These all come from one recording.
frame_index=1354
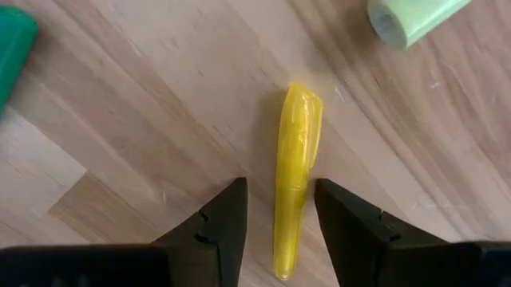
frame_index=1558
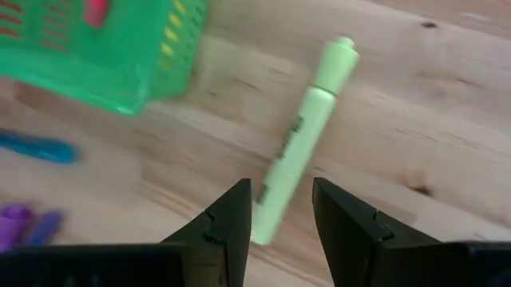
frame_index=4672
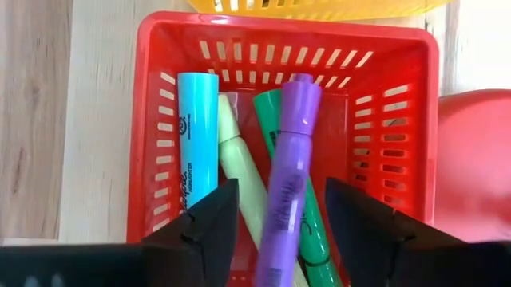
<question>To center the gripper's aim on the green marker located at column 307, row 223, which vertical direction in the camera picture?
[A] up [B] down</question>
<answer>[B]</answer>
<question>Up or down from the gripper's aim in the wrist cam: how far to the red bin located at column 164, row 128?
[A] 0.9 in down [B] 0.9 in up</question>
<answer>[B]</answer>
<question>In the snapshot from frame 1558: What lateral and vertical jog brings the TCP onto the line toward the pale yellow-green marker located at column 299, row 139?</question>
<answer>0.4 in to the right, then 0.3 in up</answer>
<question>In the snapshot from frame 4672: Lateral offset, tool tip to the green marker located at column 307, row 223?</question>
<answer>0.5 in to the right</answer>
